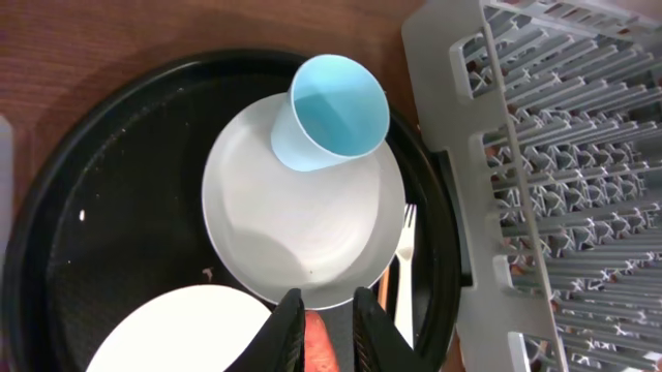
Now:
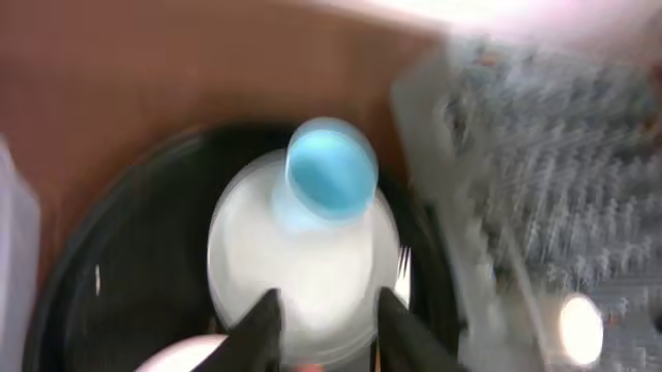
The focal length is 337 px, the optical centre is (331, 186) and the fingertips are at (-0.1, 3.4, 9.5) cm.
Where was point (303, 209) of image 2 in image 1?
[308, 145]
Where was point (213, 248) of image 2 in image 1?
[208, 188]
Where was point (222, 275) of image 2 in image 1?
[219, 221]
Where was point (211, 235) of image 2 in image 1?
[207, 170]
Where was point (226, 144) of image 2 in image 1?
[222, 72]
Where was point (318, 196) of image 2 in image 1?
[324, 133]
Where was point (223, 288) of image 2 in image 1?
[220, 230]
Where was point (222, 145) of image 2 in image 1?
[219, 73]
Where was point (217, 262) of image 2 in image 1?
[213, 206]
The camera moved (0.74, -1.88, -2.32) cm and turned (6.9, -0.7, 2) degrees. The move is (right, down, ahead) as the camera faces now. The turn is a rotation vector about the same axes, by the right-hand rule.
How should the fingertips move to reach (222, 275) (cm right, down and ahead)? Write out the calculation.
Match in image 1: (219, 221)
Lens distortion: small
Without the rotation = (219, 221) rotated by (-6.9, 0.7, -2) degrees = (223, 266)
Disparity in y = 266 - 275 = -9 px, too small to triangulate
Depth by eye ≈ 28.5 cm
Right of the camera = (x - centre x) * depth / focal length = (222 - 331) * 28.5 / 337 = -9.2 cm
Down from the camera = (y - centre y) * depth / focal length = (275 - 186) * 28.5 / 337 = 7.5 cm
From the fingertips = (right, down, depth) - fingertips = (-9.2, 7.5, 28.5) - (-0.1, 3.4, 9.5) = (-9.1, 4.1, 19.0) cm
Between the fingers? no
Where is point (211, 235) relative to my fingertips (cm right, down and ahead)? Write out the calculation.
Match in image 1: (207, 170)
Lens distortion: small
Without the rotation = (207, 170) rotated by (-6.9, 0.7, -2) degrees = (212, 215)
Disparity in y = 215 - 235 = -20 px
Pixels from centre = 215 - 186 = 29 px
Depth = (focal length * move down - pixels from centre * move ahead) / disparity = (337 * (-1.88) - 29 * (-2.32)) / (-20) = (-633.56 - (-67.28)) / (-20) = -566.28 / (-20) = 28.3 cm
Right of the camera = (x - centre x) * depth / focal length = (211 - 331) * 28.3 / 337 = -10.1 cm
Down from the camera = (y - centre y) * depth / focal length = (235 - 186) * 28.3 / 337 = 4.1 cm
From the fingertips = (right, down, depth) - fingertips = (-10.1, 4.1, 28.3) - (-0.1, 3.4, 9.5) = (-10.0, 0.7, 18.8) cm
Between the fingers? no
